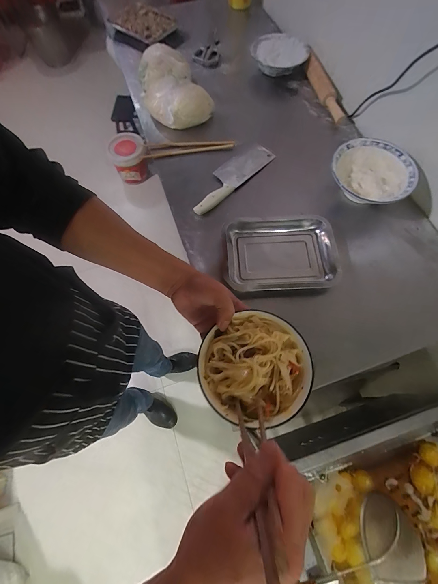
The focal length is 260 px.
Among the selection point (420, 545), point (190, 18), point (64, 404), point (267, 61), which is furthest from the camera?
point (190, 18)

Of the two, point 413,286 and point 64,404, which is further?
point 413,286

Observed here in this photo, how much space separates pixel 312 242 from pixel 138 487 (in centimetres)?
123.7

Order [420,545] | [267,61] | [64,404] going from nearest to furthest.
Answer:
1. [64,404]
2. [420,545]
3. [267,61]

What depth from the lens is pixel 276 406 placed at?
0.335m

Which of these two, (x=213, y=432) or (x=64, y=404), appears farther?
(x=213, y=432)

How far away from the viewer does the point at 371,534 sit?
1.810ft

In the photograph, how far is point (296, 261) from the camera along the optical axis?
23.77 inches

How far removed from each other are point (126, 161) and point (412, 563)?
1836 mm

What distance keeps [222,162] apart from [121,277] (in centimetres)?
85.0

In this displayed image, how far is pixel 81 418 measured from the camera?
18.07 inches

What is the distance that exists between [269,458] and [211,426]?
113.6 cm

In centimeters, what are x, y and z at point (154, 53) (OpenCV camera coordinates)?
(-17.9, -66.3, 73.4)

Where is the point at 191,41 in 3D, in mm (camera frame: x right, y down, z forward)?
(-92, -839, 886)

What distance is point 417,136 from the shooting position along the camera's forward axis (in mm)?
805

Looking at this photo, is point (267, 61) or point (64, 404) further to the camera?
point (267, 61)

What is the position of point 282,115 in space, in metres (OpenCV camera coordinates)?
(0.182, -0.508, 0.759)

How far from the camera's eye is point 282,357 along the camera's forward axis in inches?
13.73

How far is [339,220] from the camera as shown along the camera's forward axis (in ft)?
2.274

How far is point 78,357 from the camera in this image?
412mm

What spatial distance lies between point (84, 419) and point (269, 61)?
1.045m

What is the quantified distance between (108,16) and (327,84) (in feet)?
2.597

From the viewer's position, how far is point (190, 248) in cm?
62.1
